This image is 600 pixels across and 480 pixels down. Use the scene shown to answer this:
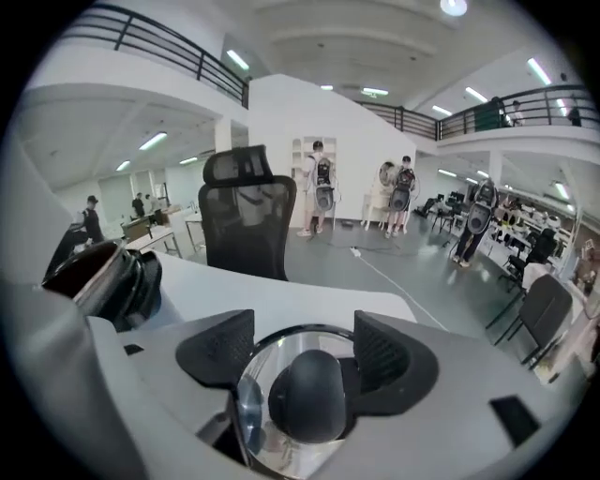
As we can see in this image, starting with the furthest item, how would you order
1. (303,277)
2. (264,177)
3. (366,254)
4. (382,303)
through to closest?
(366,254)
(303,277)
(264,177)
(382,303)

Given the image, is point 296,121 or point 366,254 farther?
point 296,121

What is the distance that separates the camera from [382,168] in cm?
269.2

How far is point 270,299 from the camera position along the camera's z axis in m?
0.300

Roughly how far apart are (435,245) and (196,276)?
348.6 cm

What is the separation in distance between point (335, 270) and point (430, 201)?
401.7 centimetres

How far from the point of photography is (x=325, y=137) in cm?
260.0

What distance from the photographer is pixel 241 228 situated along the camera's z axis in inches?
24.62

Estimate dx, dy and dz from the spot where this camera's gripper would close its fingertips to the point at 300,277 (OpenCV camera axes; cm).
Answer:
(-4.2, 36.0, 150.7)

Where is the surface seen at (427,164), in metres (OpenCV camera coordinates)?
(3.680, -2.347, 3.153)

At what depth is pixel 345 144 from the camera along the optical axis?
2618mm

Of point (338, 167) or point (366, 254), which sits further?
point (338, 167)

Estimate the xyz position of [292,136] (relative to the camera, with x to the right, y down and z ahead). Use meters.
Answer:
(-0.277, -2.321, 2.675)

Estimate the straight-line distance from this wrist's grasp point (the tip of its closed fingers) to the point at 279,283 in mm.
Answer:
251

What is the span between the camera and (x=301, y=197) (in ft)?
9.368

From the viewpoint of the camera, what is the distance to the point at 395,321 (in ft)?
0.215

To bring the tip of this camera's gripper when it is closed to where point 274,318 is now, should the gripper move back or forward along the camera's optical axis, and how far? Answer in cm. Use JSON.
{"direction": "forward", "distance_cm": 15.1}

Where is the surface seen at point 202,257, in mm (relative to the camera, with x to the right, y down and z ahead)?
(-1613, 235, 1940)

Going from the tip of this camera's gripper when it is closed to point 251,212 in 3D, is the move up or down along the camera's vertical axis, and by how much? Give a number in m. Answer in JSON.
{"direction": "up", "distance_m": 0.188}

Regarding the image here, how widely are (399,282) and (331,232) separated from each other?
1.638 metres

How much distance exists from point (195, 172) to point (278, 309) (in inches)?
261.83

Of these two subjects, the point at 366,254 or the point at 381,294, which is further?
the point at 366,254

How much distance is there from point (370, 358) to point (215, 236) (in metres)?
0.765

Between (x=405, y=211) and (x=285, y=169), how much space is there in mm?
2712

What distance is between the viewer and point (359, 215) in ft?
10.610

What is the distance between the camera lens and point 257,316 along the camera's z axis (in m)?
0.261

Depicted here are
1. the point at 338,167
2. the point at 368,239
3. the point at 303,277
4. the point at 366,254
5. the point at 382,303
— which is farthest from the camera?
the point at 338,167
